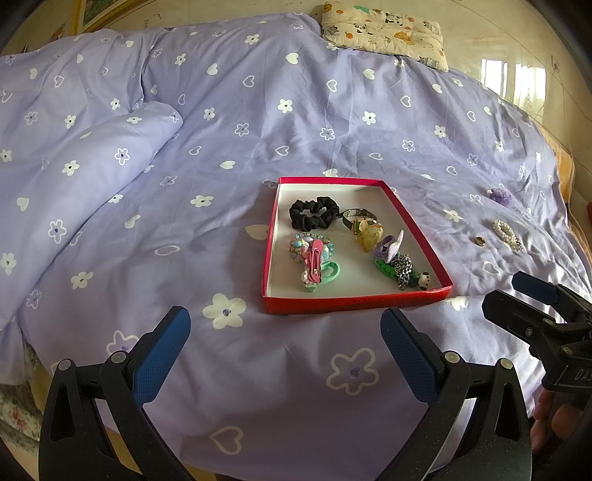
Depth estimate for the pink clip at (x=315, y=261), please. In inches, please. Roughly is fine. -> 10
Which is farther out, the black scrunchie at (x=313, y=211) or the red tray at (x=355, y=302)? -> black scrunchie
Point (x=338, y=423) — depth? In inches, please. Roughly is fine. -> 5
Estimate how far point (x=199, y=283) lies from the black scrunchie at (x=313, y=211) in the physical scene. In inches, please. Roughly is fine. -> 8
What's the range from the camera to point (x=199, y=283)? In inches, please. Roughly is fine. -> 10
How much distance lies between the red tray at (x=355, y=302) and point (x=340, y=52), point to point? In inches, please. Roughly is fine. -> 27
